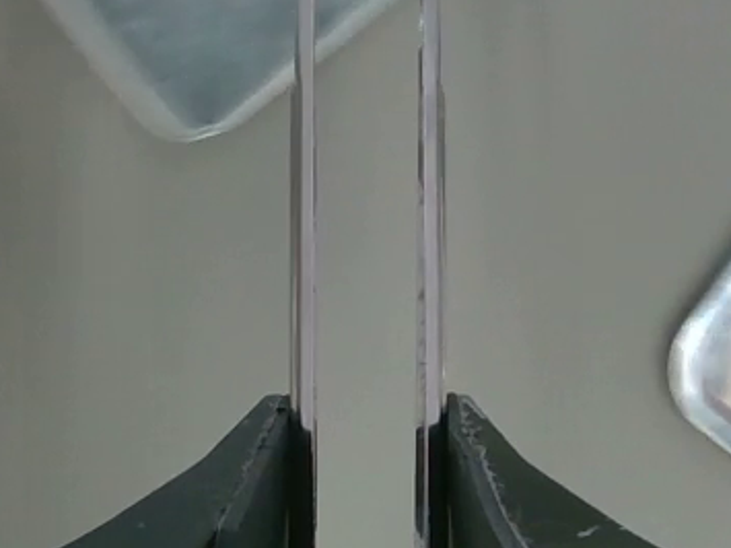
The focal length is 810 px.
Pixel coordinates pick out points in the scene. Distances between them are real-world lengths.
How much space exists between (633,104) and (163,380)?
25.6 cm

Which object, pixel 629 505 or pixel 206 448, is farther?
pixel 629 505

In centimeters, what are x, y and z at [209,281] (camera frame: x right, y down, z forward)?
(-7.0, 0.3, 36.1)

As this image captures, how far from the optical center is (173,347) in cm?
36.0

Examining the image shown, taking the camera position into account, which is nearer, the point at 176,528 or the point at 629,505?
the point at 176,528

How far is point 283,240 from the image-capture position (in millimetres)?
365

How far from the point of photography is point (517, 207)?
383 mm

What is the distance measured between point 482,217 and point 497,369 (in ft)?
0.24

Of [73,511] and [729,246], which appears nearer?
[73,511]

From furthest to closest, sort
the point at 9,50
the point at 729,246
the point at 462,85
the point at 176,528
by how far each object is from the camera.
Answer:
the point at 729,246 > the point at 462,85 > the point at 9,50 > the point at 176,528

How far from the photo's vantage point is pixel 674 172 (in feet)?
1.29

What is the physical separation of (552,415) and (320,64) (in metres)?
0.20

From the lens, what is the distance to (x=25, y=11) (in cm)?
34.3

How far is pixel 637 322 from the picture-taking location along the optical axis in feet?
1.30

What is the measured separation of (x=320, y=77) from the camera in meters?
0.36

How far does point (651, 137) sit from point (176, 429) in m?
0.27

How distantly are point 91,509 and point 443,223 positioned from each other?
207mm

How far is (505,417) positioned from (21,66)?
269 mm

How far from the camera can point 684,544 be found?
40.7 cm

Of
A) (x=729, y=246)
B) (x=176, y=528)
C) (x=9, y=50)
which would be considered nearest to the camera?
(x=176, y=528)

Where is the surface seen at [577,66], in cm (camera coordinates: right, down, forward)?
(10.0, -9.7, 38.4)

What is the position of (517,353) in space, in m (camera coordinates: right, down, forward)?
(0.073, 0.038, 0.387)

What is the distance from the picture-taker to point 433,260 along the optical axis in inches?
14.70
